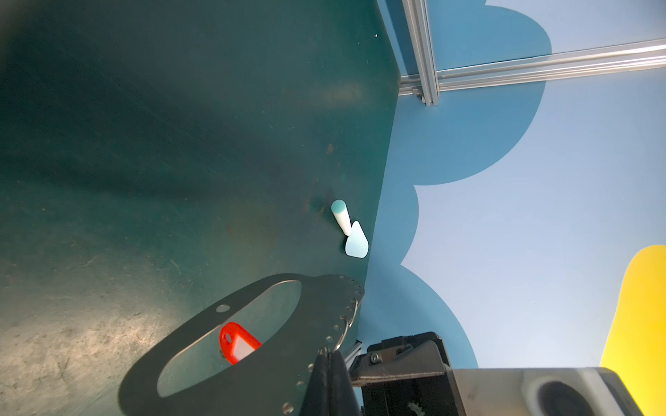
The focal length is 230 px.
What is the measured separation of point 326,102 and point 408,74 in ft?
1.283

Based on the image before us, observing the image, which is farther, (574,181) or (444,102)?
(444,102)

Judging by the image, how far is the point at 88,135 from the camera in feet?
0.476

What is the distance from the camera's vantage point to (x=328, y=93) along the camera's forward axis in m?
0.352

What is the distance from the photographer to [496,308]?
1.835 feet

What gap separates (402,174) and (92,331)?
660 mm

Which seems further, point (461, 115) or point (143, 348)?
point (461, 115)

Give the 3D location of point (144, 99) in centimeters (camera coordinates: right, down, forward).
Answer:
(-13.0, -8.7, 16.6)

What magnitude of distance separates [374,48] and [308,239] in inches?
14.83

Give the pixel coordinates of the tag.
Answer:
(238,342)

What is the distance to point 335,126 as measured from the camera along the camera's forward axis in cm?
38.4

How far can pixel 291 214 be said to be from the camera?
0.326m

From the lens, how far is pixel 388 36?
507 mm

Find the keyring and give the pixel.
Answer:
[309, 316]

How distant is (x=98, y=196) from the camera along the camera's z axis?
0.503 feet

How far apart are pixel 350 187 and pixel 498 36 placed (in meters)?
0.418

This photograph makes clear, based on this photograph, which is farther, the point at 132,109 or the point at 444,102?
the point at 444,102

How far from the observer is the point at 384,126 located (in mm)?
570

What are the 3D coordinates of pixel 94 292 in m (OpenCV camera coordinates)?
(-0.160, 0.039, 0.160)
